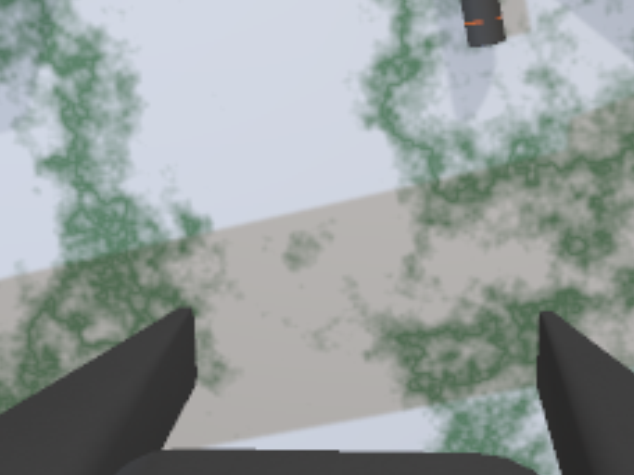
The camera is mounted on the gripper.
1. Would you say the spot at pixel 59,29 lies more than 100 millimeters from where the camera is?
Yes
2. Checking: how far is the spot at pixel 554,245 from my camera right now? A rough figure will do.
It's 25 centimeters away.
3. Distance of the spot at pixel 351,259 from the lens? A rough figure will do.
Estimated at 26 centimeters.
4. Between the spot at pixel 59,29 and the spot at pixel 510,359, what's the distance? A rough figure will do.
Around 16 centimeters.
